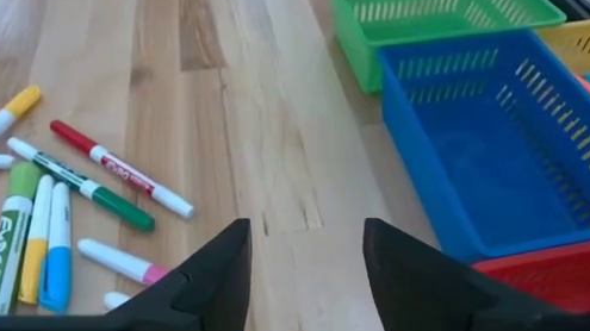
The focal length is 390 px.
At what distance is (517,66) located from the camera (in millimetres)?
287

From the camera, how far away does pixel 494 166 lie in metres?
0.281

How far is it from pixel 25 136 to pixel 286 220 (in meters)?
0.211

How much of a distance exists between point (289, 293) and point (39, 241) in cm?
15.4

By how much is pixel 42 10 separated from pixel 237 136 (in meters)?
0.266

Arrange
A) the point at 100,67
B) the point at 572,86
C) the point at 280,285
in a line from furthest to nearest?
the point at 100,67 → the point at 572,86 → the point at 280,285

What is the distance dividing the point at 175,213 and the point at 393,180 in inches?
5.94

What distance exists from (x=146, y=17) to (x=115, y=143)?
15.8cm

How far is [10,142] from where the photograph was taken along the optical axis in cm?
26.8

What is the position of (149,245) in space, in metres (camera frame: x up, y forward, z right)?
(-0.051, 0.238, -0.092)

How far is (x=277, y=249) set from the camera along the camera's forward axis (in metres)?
0.241

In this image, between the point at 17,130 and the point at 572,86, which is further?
the point at 17,130

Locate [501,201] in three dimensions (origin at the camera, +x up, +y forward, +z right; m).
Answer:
(-0.024, 0.265, 0.137)

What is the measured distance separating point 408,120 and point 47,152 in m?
0.255

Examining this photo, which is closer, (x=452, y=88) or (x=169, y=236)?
(x=169, y=236)

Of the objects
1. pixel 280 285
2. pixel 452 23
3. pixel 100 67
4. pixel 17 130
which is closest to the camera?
pixel 280 285

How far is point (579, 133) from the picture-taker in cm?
24.9

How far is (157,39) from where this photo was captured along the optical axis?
0.352 meters

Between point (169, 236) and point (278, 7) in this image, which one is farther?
point (278, 7)

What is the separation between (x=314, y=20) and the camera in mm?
376

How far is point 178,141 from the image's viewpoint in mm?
287

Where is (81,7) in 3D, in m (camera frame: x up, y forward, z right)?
(0.160, 0.378, -0.217)

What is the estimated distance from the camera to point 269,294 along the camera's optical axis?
8.87 inches
